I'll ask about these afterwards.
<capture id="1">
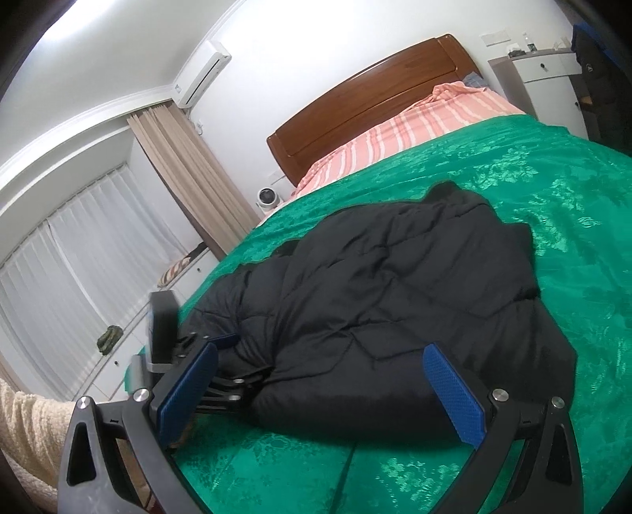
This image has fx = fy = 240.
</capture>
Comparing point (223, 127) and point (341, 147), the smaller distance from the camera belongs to point (341, 147).
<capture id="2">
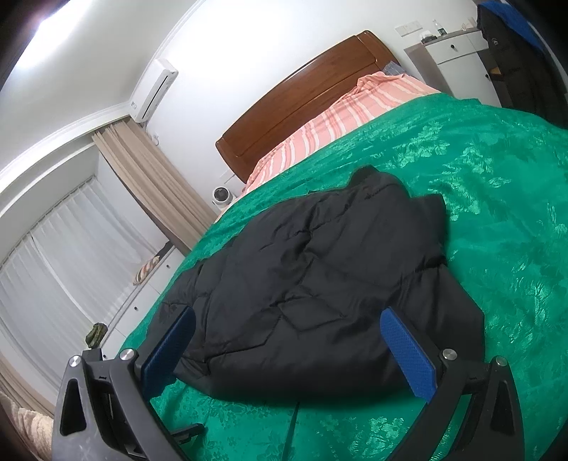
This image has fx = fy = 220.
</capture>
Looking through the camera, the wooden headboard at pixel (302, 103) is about 1.47 m away.
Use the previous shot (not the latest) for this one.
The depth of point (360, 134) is 1.45 m.
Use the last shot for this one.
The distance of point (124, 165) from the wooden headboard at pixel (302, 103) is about 2.22 m.
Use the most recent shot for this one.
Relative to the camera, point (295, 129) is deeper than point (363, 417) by 1.50 m.
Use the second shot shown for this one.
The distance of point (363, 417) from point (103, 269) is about 3.16 m.
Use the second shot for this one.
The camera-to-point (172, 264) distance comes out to 2.36 m.
